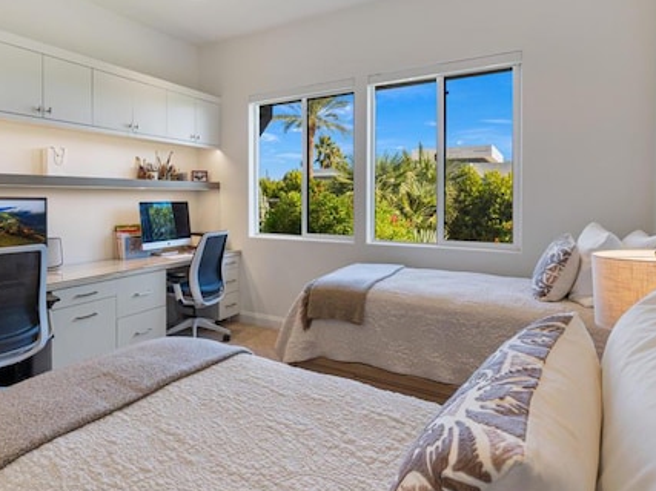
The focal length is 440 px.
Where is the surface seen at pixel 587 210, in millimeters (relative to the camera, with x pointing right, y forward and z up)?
(1753, 3227, 250)

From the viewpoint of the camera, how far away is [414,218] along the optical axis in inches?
152

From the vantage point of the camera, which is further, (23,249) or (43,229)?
(43,229)

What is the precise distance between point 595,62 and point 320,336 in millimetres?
2613

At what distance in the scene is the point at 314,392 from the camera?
58.4 inches

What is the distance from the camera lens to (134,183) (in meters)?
3.63

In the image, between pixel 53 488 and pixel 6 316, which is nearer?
pixel 53 488

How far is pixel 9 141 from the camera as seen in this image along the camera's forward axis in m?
2.88

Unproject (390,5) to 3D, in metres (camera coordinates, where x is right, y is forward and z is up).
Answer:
(0.52, 3.63, 2.03)

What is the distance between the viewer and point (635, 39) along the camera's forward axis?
300cm

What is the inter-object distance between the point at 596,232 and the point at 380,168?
1.72m

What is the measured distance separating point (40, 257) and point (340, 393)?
1947mm

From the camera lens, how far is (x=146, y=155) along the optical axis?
3998 mm

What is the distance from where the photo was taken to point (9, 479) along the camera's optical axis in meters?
0.94

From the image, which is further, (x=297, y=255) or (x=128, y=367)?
(x=297, y=255)

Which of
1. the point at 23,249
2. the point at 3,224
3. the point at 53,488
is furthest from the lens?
the point at 3,224

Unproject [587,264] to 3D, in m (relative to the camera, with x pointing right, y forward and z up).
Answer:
(1.38, 2.57, -0.09)

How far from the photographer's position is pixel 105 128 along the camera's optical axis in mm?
3297

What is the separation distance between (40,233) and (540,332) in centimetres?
325

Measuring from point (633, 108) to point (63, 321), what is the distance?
399 cm

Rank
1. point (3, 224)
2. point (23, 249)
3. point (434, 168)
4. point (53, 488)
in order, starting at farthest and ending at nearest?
1. point (434, 168)
2. point (3, 224)
3. point (23, 249)
4. point (53, 488)

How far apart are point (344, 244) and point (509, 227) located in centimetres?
133

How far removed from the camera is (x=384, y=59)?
12.2ft
